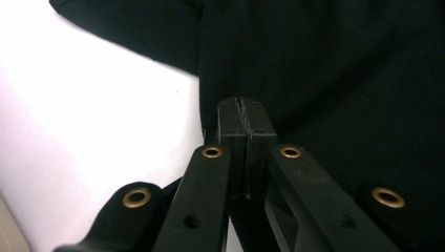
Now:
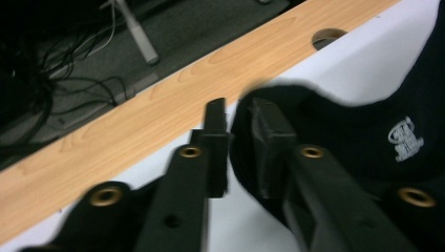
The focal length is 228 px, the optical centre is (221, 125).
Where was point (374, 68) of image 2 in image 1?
out of view
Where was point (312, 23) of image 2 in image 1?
out of view
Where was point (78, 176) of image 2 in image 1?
out of view
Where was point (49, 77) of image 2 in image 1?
out of view
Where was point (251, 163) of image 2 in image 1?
on the gripper
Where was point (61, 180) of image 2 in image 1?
out of view
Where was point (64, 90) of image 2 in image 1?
out of view
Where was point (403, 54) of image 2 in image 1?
out of view
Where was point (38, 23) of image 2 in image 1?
out of view
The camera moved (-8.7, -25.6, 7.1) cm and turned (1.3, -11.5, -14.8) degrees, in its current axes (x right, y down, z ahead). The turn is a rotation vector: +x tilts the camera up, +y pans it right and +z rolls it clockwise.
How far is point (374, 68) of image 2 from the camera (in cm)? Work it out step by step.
In image 1: out of view, so can't triangulate
Depth ≈ 23.3 cm
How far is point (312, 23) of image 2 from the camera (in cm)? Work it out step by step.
In image 1: out of view, so can't triangulate
Depth ≈ 30.7 cm
